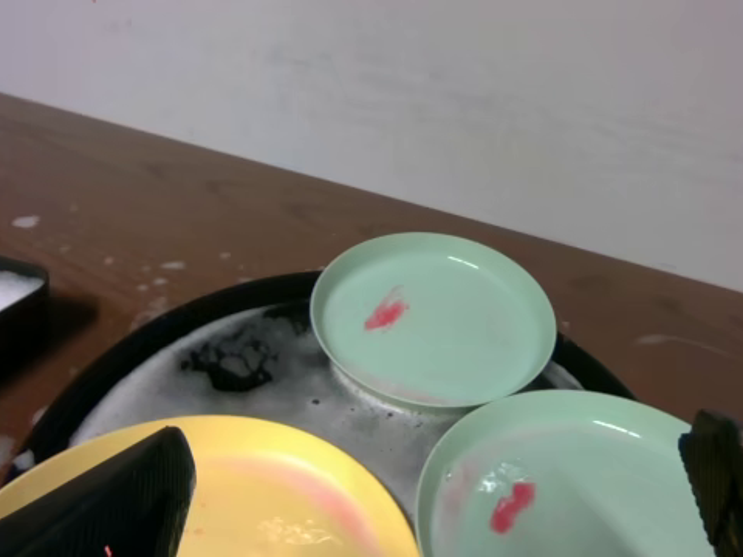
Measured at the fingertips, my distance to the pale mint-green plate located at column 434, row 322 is 31.3 cm.
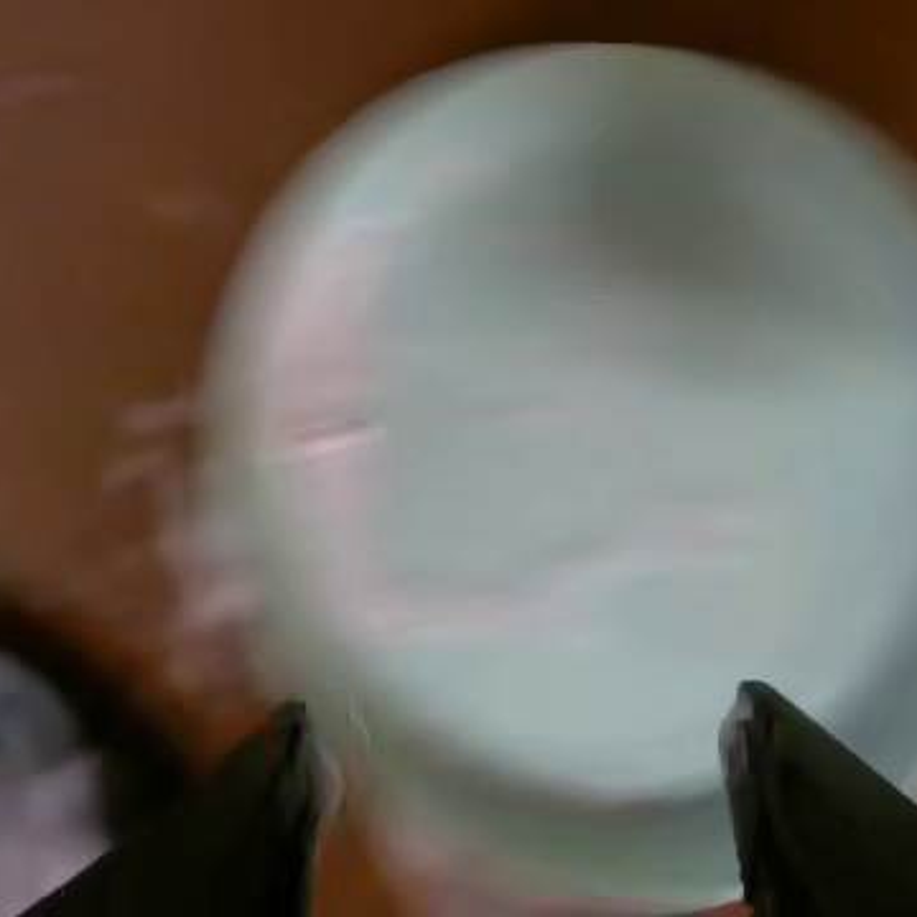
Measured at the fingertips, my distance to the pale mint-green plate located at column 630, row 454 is 12.3 cm.
